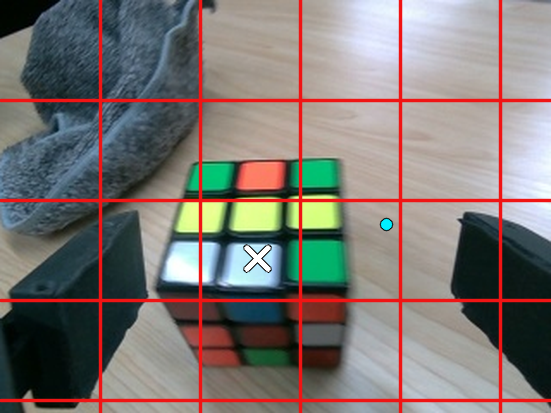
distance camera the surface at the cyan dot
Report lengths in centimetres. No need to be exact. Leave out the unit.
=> 19
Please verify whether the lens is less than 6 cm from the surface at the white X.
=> No.
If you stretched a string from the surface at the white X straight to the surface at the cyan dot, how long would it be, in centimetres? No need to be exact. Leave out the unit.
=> 10
